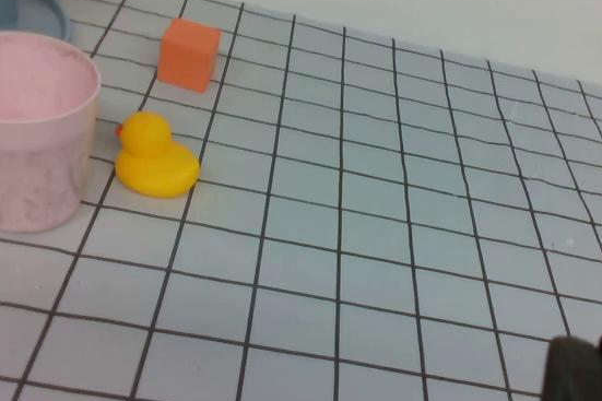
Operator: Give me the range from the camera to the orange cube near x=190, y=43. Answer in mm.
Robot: 415 millimeters
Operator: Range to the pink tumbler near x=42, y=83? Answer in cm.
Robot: 32 centimeters
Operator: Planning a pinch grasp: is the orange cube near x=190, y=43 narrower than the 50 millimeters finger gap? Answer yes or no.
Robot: yes
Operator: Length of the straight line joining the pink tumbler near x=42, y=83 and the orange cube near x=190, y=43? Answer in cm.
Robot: 11 centimeters
